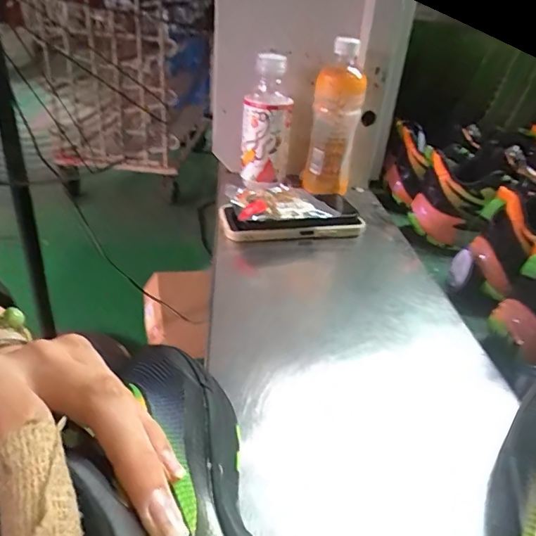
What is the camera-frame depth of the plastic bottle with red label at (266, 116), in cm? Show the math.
Opposite edges: (271, 52), (264, 182)
Actual span across the view ≈ 17.9 cm
Span in pixels = sqrt((271 - 264)^2 + (182 - 52)^2) = 130 px
Focal length ≈ 450 px
Distance = focal length * actual span / span in pixels = 450 * 17.9 / 130 = 62.0 cm
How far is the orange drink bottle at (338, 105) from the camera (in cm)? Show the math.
Opposite edges: (349, 37), (323, 194)
Actual span across the view ≈ 21.7 cm
Span in pixels = sqrt((349 - 323)^2 + (194 - 37)^2) = 159 px
Distance = focal length * actual span / span in pixels = 450 * 21.7 / 159 = 61.4 cm
